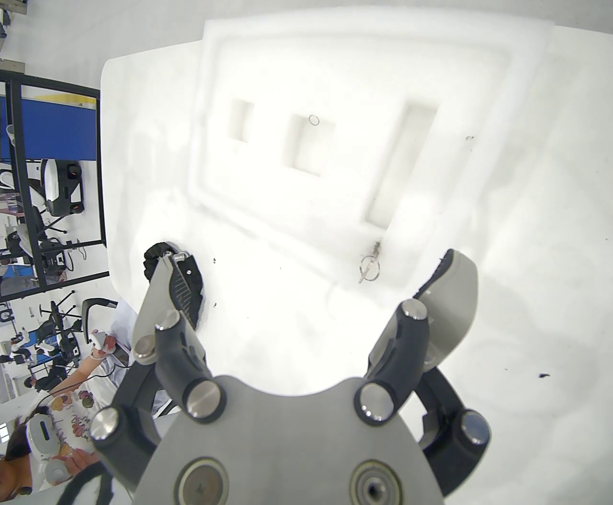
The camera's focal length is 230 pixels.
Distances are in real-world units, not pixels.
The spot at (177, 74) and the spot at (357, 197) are 13.7 in apart.
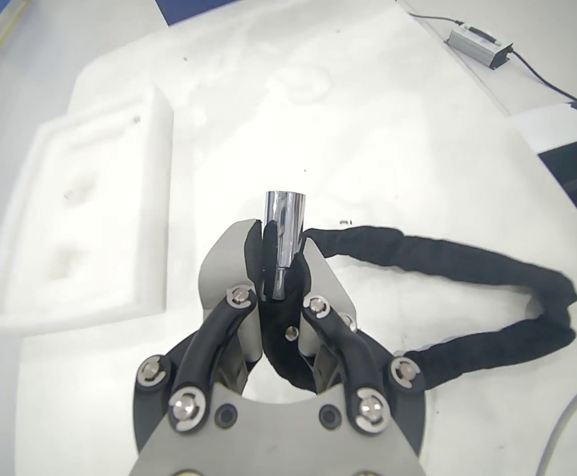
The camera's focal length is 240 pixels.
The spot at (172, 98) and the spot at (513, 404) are 20.5 in apart.
